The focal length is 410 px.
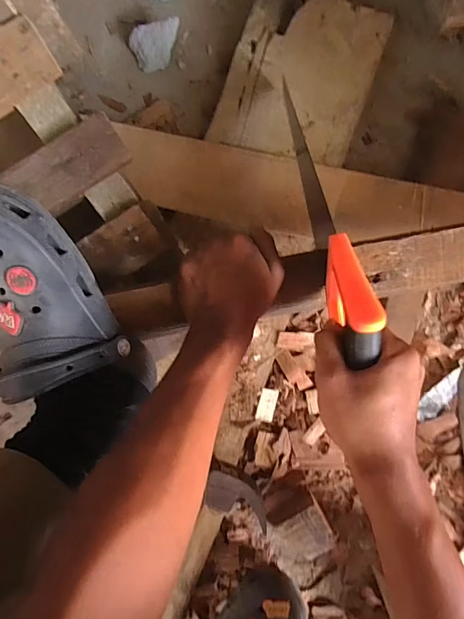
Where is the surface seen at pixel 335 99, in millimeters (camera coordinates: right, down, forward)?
(139, -281, 546)

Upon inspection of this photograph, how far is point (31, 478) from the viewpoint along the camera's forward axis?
27.8 cm

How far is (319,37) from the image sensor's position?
551mm

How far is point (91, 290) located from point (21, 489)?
157mm

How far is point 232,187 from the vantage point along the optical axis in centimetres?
52.7

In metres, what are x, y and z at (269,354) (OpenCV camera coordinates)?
(0.048, 0.058, 0.522)

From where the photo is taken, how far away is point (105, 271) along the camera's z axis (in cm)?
44.9

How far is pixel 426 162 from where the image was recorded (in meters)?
0.556

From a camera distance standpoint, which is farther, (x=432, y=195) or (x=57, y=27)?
(x=432, y=195)

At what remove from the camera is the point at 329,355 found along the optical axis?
0.299m

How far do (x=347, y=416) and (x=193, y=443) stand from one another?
0.109 meters

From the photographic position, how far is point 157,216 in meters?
0.440

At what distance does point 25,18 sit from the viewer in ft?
1.331

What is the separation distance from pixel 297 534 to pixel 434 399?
243 mm

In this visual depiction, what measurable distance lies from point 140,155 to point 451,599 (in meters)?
0.526

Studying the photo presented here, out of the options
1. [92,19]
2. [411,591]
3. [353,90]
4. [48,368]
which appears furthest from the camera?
[92,19]

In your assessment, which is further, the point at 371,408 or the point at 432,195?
the point at 432,195

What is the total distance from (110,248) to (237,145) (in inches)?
9.08

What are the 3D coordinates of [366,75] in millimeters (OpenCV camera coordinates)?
(179, -312, 542)

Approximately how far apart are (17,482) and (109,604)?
12.2 centimetres

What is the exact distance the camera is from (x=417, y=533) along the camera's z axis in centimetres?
25.5

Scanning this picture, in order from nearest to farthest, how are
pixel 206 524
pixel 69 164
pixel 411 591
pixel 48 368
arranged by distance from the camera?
pixel 411 591 < pixel 48 368 < pixel 69 164 < pixel 206 524

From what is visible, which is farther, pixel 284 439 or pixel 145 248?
pixel 284 439
